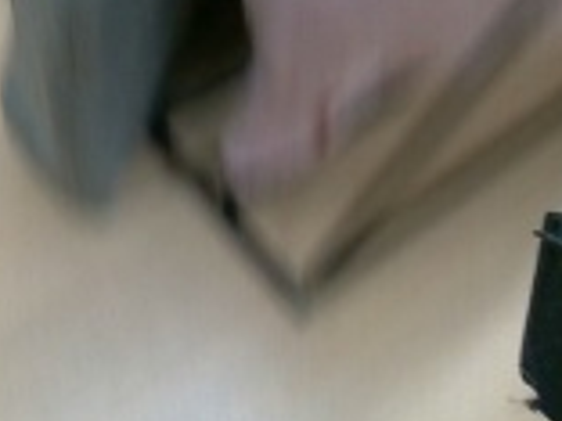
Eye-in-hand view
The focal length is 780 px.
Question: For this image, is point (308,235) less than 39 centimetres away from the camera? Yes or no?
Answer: yes

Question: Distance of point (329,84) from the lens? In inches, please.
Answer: 6.6 inches or so.

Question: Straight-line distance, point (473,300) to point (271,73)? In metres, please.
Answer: That's roughly 0.084 metres.

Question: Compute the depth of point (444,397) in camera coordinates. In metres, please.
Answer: Point (444,397) sits about 0.195 metres away.

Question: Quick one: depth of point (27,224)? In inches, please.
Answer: Close to 7.9 inches.

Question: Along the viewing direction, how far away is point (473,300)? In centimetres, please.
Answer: The camera is 20.9 centimetres from point (473,300).

